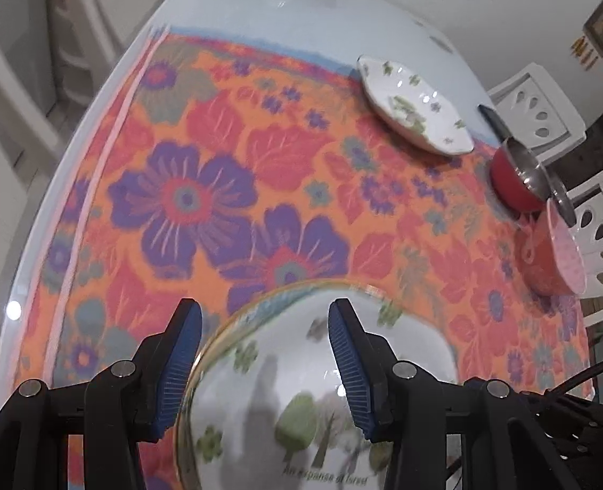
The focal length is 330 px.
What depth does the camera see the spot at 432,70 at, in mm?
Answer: about 601 mm
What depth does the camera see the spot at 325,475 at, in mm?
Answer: about 173 mm
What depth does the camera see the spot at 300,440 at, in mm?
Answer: about 177 mm
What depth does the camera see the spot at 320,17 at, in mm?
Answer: about 508 mm
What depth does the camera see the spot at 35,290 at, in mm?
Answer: about 157 mm
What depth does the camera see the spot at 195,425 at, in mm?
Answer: about 134 mm
